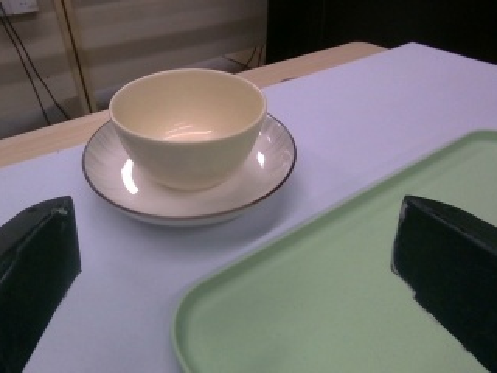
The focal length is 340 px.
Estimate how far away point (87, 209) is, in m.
0.279
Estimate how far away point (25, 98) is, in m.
1.284
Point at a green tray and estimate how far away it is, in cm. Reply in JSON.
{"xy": [308, 308], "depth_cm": 20.3}
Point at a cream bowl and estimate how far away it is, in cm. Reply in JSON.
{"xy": [187, 112], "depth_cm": 31.9}
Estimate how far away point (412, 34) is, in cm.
94.4
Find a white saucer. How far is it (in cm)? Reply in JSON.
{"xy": [160, 205], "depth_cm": 26.9}
